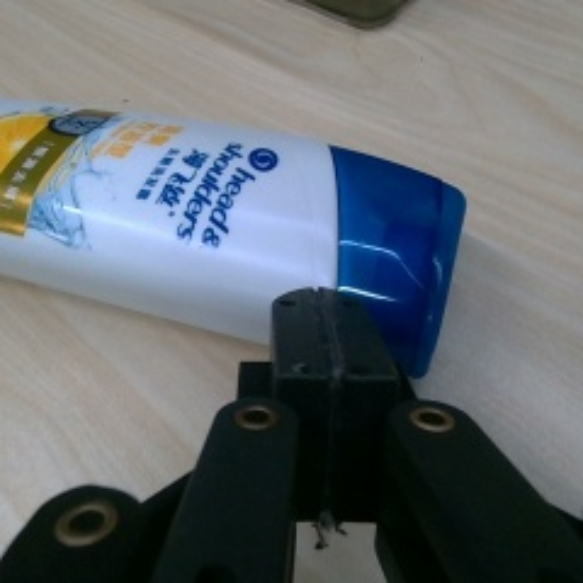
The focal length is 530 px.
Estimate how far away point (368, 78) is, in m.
0.182
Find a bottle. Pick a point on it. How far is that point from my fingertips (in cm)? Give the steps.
Where the fingertips would meet: at (303, 322), depth ≈ 11.2 cm
Bottle: at (173, 217), depth ≈ 12.1 cm
Ahead = object depth − fingertip depth = 12.1 − 11.2 = 0.9 cm
Right of the fingertips ≈ -2.9 cm
Down from the fingertips ≈ -2.3 cm
Straight-line distance = √(ahead² + right² + down²) = √(0.9² + (-2.9)² + (-2.3)²) = 3.8 cm
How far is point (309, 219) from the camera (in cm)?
10.6
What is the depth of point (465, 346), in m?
0.129
